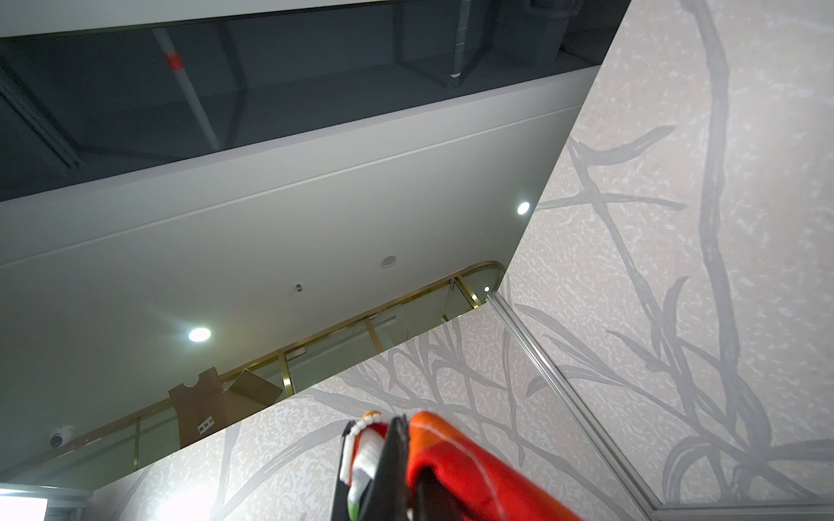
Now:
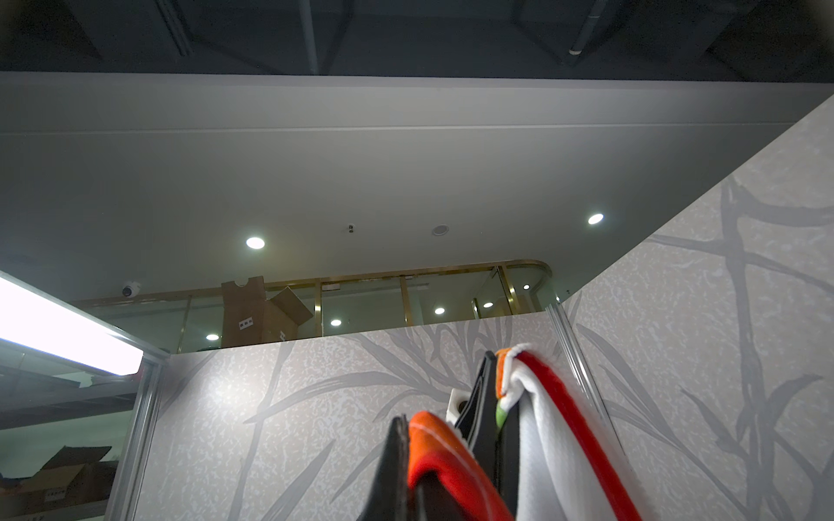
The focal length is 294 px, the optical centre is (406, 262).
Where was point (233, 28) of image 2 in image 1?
[124, 129]
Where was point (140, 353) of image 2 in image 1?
[45, 503]
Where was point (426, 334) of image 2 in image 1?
[379, 364]
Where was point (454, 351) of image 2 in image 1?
[410, 370]
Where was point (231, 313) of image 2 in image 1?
[186, 420]
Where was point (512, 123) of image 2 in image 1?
[420, 146]
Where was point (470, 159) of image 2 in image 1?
[393, 188]
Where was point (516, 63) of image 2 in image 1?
[409, 95]
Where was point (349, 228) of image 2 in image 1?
[297, 287]
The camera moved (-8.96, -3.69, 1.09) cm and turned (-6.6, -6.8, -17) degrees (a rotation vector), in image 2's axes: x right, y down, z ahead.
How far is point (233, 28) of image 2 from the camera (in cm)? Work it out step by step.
In image 1: (124, 129)
Lens distortion: small, but non-square pixels can throw off triangulation
Depth by eye ≈ 164.6 cm
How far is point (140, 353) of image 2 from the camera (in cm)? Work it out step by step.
In image 1: (45, 503)
Lens distortion: small, but non-square pixels can throw off triangulation
Depth by eye ≈ 57.6 cm
